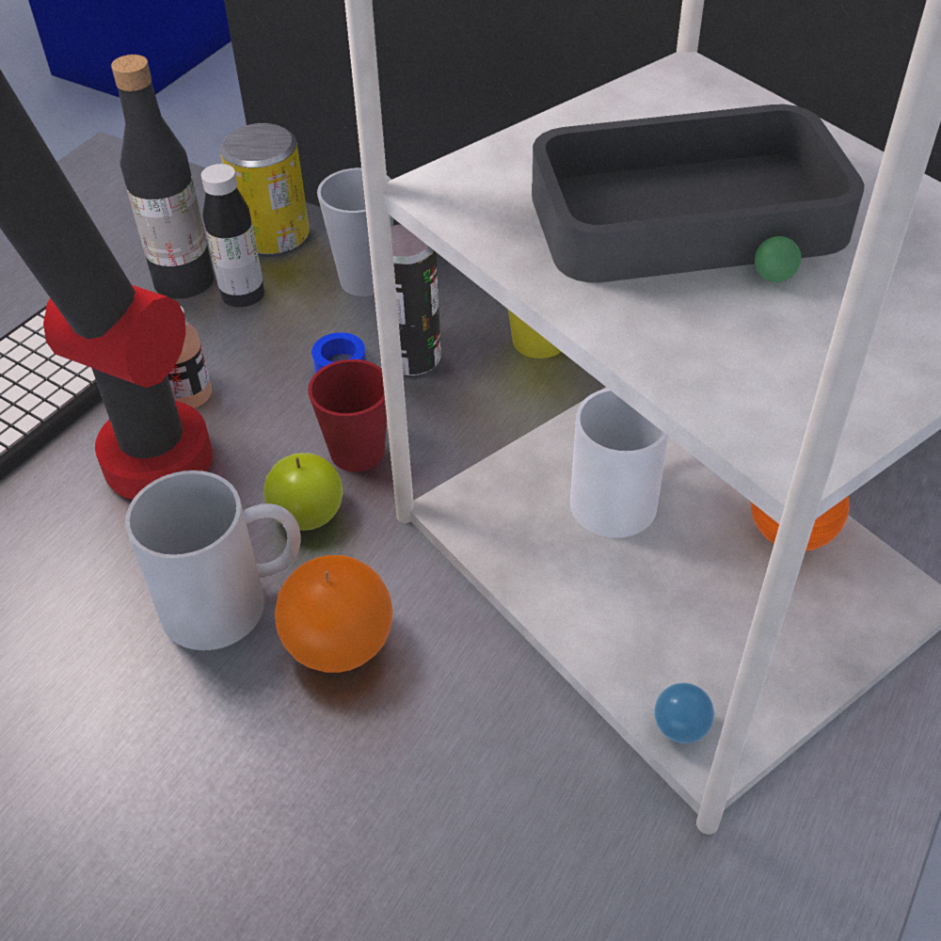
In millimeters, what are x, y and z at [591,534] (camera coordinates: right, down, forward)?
(95, 50, 915)

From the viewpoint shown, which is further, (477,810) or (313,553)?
(313,553)

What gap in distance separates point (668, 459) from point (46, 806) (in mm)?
539

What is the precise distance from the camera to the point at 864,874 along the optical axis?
29.20 inches

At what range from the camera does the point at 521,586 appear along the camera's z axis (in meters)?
0.882

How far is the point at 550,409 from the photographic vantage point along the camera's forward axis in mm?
1027

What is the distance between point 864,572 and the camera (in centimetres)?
88.5

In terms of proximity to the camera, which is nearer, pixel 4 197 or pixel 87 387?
pixel 4 197

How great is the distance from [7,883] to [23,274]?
64.3cm

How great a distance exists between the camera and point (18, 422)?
1.005 metres

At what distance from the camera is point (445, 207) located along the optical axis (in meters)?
0.700

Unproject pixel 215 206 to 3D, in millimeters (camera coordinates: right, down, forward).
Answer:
(-229, -238, 1050)

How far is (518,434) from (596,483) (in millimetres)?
150

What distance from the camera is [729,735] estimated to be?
67.0cm

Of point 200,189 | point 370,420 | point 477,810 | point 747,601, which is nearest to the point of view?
point 477,810

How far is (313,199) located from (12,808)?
1042 mm

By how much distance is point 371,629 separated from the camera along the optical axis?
0.808 m

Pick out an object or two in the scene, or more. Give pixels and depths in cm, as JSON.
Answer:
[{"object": "ball", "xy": [684, 712], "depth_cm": 76.5}, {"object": "cup", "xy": [351, 394], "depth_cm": 98.2}]
